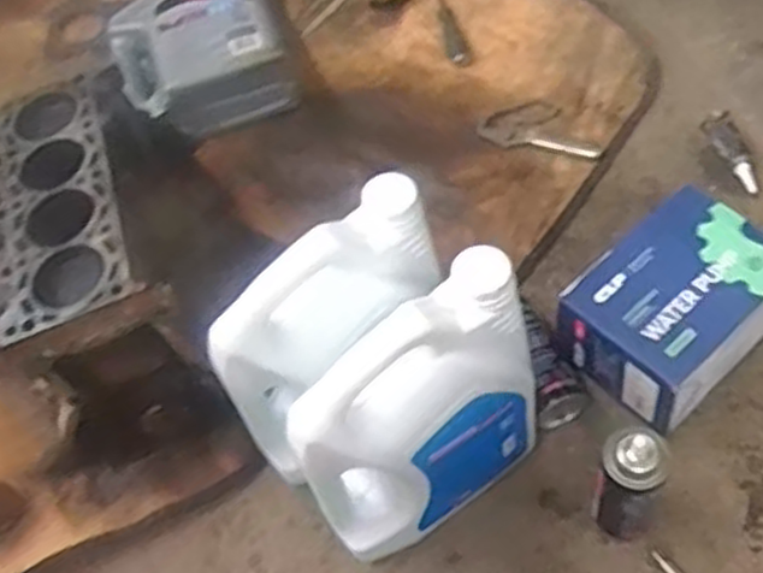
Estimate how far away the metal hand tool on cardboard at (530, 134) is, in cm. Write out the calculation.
Opposite edges: (476, 129), (604, 149)
Physical size: about 17.3 cm
Size in pixels = sqrt((604 - 476)^2 + (149 - 129)^2) = 130 px
Focal length: about 890 px
Depth = focal length * physical size / size in pixels = 890 * 17.3 / 130 = 118.4 cm
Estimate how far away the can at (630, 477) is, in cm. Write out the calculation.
Opposite edges: (639, 426), (623, 540)
Physical size: about 10.8 cm
Size in pixels = sqrt((639 - 623)^2 + (540 - 426)^2) = 115 px
Depth = focal length * physical size / size in pixels = 890 * 10.8 / 115 = 83.6 cm
